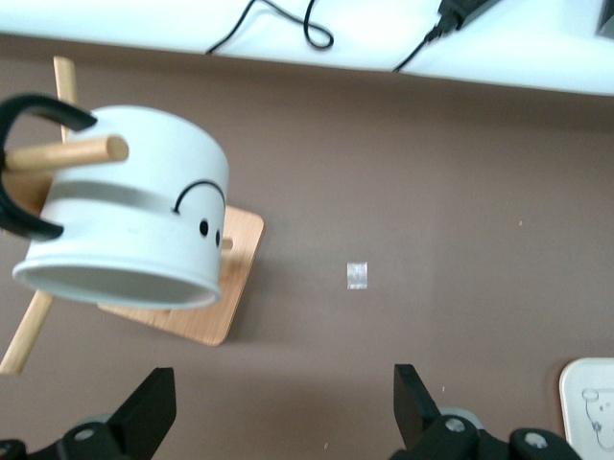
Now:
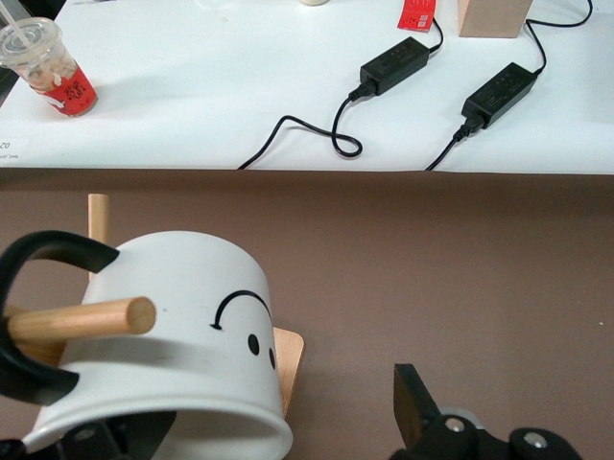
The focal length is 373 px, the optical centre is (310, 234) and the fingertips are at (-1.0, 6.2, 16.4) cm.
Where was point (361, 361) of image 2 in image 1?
[313, 243]
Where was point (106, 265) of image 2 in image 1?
[84, 128]
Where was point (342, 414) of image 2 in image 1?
[293, 285]
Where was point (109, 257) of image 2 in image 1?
[87, 122]
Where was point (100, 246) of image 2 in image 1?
[79, 112]
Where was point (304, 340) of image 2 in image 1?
[264, 222]
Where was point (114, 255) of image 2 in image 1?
[91, 122]
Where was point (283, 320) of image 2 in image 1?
[246, 203]
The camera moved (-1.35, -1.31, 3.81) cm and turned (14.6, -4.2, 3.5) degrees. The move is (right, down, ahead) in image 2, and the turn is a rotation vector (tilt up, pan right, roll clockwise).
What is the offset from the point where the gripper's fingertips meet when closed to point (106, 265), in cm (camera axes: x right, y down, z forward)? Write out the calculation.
Same point in image 1: (84, 128)
Lens distortion: small, but the parallax is too slight for a reliable depth
Depth: about 14.9 cm
Right of the camera = (x - centre x) * depth / focal length = (106 - 310) * 14.9 / 373 = -8.1 cm
Down from the camera = (y - centre y) * depth / focal length = (265 - 234) * 14.9 / 373 = 1.2 cm
From the fingertips = (right, down, depth) - fingertips = (-8.1, 1.2, 14.9) - (-1.0, 6.2, 16.4) = (-7.1, -5.0, -1.5) cm
Is that point where the fingertips would close? no
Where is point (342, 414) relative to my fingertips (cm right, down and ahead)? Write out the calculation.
Same point in image 1: (293, 285)
Lens distortion: small, but the parallax is too slight for a reliable depth
Depth: about 37.7 cm
Right of the camera: about 3.3 cm
Down from the camera: about 18.4 cm
From the fingertips = (right, down, depth) - fingertips = (3.3, 18.4, 37.7) - (-1.0, 6.2, 16.4) = (4.3, 12.2, 21.3) cm
Is that point where the fingertips would close? no
